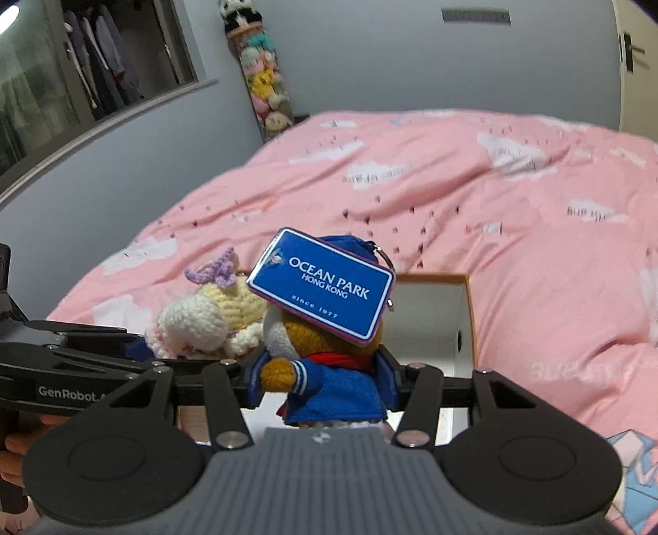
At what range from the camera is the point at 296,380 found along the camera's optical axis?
10.5 centimetres

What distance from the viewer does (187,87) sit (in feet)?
4.928

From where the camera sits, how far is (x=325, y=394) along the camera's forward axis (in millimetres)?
108

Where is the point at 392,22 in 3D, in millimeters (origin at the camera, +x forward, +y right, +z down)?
(1382, 427, -1566)

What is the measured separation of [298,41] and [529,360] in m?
2.244

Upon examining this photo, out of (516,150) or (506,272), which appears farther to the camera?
(516,150)

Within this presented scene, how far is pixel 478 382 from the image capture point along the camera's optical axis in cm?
7.8

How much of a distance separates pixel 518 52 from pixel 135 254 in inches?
83.10

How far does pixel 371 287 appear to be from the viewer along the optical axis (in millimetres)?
128

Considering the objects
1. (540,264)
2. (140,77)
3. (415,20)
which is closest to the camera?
(540,264)

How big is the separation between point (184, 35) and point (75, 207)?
4.361 ft

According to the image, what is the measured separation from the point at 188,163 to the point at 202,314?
179.8 cm

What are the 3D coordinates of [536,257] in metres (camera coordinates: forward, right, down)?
(0.302, 0.252, -0.024)

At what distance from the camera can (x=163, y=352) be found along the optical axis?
0.536 ft

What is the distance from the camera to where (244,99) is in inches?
76.77

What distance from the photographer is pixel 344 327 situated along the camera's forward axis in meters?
0.117

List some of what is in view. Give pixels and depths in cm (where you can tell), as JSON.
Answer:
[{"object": "wardrobe window", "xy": [82, 62]}, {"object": "box", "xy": [432, 321], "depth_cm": 33.3}, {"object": "blue sailor jacket", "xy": [329, 383], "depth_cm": 11.1}]

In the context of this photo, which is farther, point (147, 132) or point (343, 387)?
point (147, 132)
